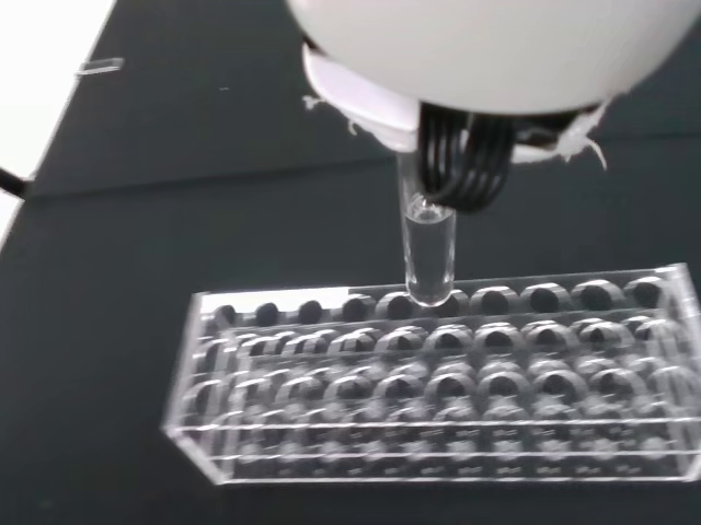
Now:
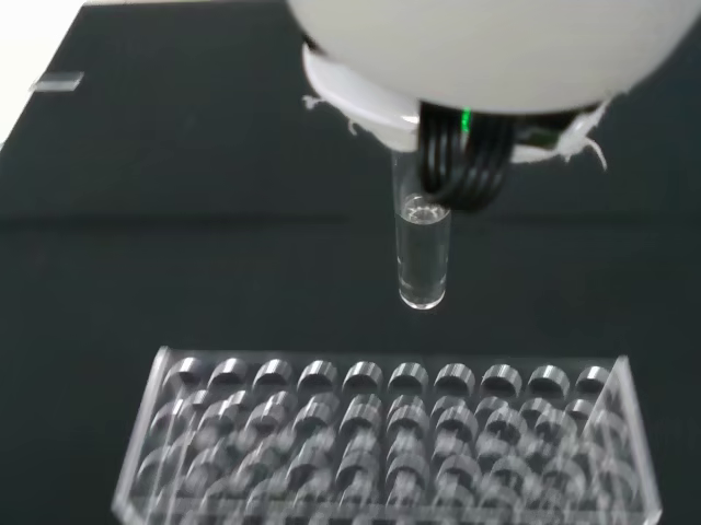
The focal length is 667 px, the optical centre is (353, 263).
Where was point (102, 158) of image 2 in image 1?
[149, 129]
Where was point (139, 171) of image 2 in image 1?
[184, 137]
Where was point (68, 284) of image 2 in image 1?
[122, 249]
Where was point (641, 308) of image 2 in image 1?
out of view
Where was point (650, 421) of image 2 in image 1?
out of view
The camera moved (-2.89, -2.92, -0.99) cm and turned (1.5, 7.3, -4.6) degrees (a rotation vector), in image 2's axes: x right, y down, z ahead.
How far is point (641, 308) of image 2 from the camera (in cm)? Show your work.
Match in image 1: out of view, so can't triangulate
Depth by eye ~ 45.5 cm
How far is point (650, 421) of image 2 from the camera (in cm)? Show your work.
Match in image 1: out of view, so can't triangulate
Depth by eye ~ 40.3 cm
